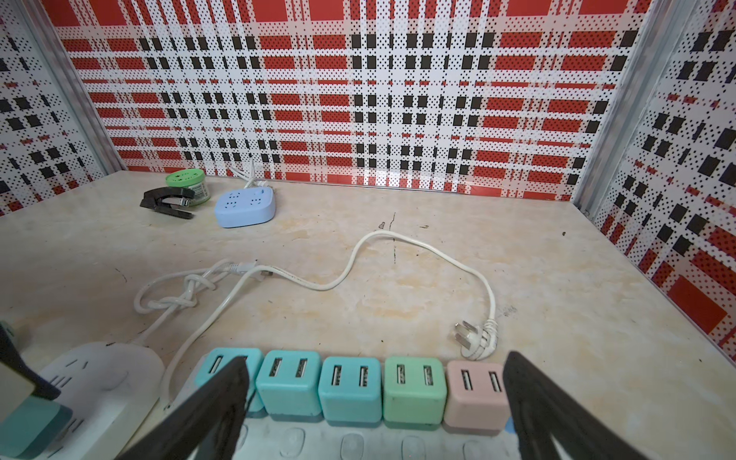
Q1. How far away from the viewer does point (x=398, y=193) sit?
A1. 57.3 centimetres

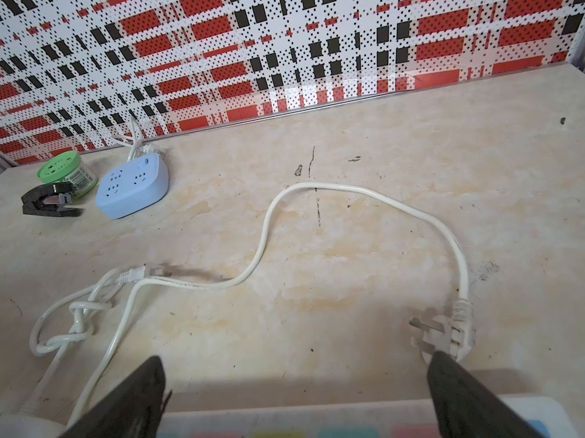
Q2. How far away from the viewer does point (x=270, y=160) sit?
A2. 39.8 centimetres

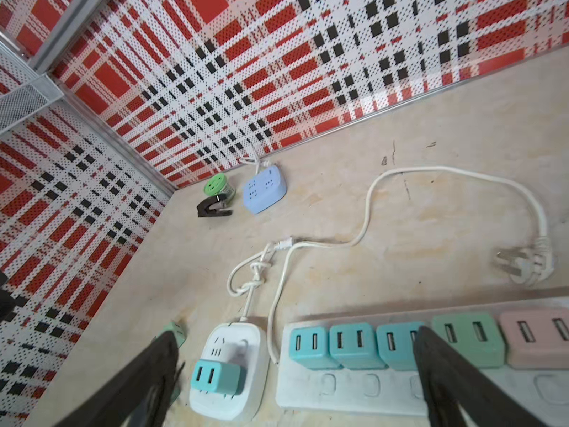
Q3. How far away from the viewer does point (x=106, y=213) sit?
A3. 75.9 centimetres

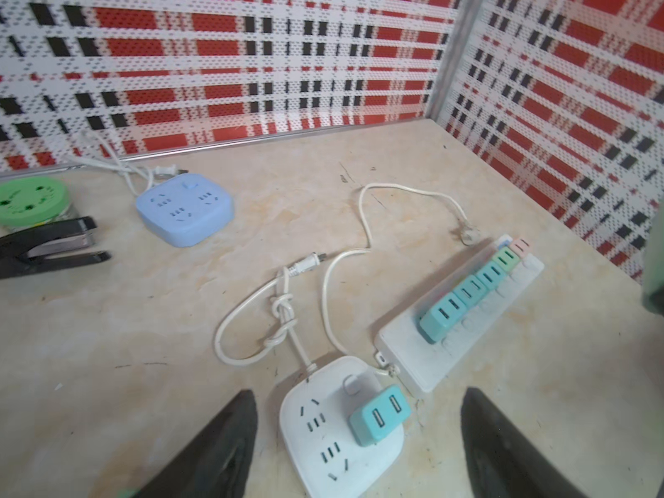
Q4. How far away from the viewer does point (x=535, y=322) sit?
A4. 38.1 centimetres

